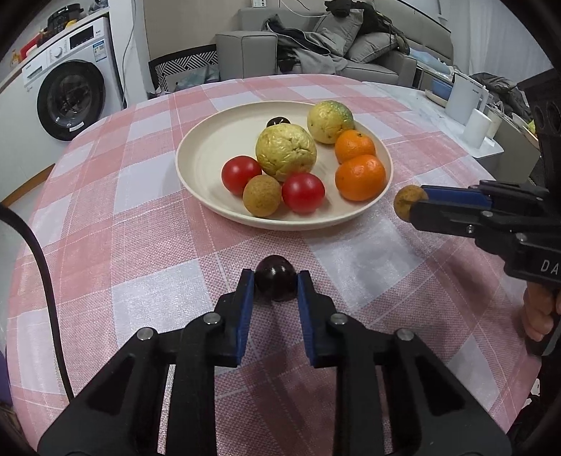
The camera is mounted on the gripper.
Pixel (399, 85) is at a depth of 1239mm.
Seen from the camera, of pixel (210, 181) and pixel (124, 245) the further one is pixel (210, 181).
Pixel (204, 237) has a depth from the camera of 153mm.
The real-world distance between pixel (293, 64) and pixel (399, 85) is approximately 942mm.
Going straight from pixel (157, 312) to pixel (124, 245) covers 66mm.
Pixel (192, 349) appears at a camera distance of 62mm.
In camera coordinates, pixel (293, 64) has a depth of 904mm.
